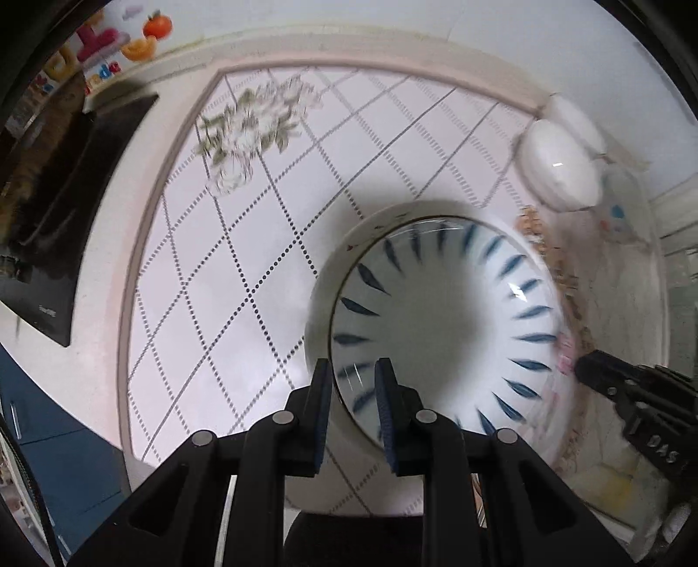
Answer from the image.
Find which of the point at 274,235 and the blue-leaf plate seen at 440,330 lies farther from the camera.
Seen from the camera, of the point at 274,235 and the blue-leaf plate seen at 440,330 the further one is the point at 274,235.
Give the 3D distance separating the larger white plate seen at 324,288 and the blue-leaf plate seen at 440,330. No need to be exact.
Going straight from the larger white plate seen at 324,288 to the blue-leaf plate seen at 440,330 covers 90 mm.
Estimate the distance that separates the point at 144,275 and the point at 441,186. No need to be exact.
The distance separating the point at 144,275 and the point at 441,186 is roughly 307 mm.
